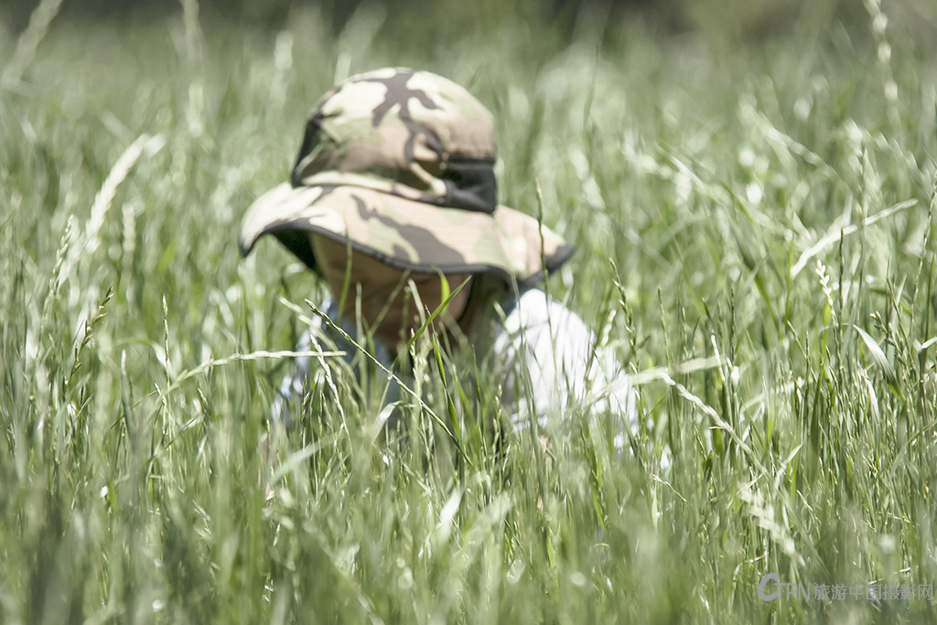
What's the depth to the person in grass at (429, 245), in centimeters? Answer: 122.3 cm.
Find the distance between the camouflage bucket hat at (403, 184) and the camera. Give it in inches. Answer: 49.9 in.
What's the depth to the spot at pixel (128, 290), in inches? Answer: 55.8 in.
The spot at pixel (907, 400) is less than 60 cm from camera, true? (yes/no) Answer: No.
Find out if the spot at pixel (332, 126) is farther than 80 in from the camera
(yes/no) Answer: No.
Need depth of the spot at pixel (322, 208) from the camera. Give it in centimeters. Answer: 121.6 cm.
